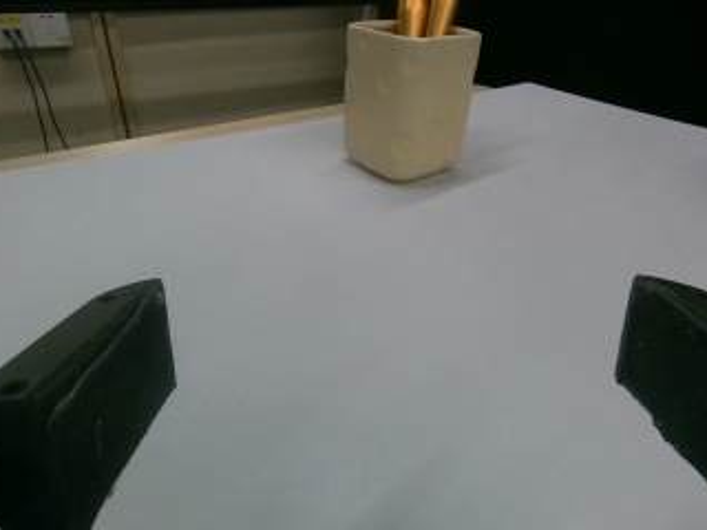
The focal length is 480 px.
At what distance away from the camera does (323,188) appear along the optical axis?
374 millimetres

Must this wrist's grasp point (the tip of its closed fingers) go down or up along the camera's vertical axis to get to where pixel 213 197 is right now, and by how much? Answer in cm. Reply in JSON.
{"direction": "up", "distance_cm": 5.7}

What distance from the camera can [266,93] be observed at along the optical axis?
1.683 metres

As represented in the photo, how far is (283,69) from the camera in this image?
167.8 cm

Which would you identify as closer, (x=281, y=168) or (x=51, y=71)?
(x=281, y=168)

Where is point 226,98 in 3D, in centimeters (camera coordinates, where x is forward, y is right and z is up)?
(159.5, -42.5, 55.8)

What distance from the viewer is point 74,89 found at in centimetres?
128.9

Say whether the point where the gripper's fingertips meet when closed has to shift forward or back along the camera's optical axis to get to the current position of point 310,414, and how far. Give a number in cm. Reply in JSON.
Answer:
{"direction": "forward", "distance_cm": 8.2}

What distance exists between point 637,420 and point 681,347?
0.148 meters

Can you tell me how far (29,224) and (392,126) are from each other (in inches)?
10.13

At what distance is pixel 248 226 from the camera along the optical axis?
1.053 feet

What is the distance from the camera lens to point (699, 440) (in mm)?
76

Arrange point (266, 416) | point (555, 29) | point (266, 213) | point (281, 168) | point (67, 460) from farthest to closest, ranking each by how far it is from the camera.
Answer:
1. point (555, 29)
2. point (281, 168)
3. point (266, 213)
4. point (266, 416)
5. point (67, 460)

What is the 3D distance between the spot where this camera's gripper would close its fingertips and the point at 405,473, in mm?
94

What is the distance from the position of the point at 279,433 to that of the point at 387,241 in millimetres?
158

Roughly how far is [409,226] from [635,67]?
0.821 metres

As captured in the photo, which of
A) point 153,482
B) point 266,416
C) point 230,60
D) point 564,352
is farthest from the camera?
point 230,60

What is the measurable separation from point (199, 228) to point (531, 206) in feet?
0.797

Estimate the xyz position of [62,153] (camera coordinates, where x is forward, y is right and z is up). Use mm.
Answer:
(467, -287, 110)

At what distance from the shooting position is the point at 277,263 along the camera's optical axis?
0.285m

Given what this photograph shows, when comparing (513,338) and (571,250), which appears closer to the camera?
(513,338)

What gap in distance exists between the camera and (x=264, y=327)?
0.238 meters

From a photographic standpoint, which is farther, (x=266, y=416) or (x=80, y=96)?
(x=80, y=96)

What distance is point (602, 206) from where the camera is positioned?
14.63 inches

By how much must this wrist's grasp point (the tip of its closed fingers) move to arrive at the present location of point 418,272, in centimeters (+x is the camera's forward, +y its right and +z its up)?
(17.0, 3.0, 0.3)

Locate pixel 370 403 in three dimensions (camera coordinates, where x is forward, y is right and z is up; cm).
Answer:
(20.2, 0.7, -5.8)

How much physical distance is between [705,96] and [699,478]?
2.802 ft
